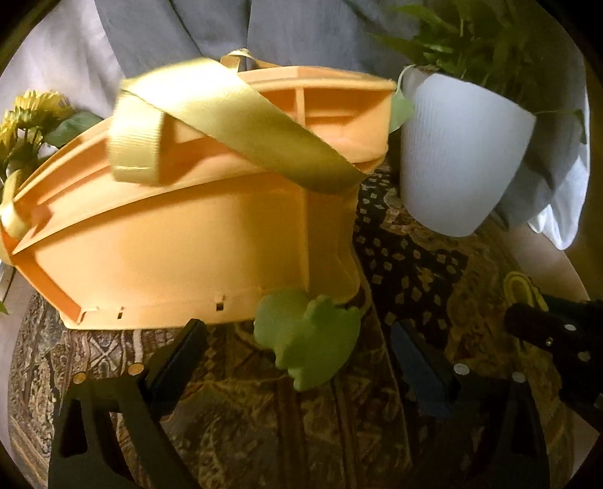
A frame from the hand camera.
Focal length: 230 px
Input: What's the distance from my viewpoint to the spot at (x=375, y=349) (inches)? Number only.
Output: 5.5
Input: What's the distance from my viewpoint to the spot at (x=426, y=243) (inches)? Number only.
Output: 8.1
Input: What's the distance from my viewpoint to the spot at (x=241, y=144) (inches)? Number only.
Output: 2.4
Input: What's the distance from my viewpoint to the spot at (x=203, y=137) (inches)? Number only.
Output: 2.6
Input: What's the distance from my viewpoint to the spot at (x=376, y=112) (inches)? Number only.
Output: 2.8
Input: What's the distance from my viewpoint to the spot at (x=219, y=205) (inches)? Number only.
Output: 3.8
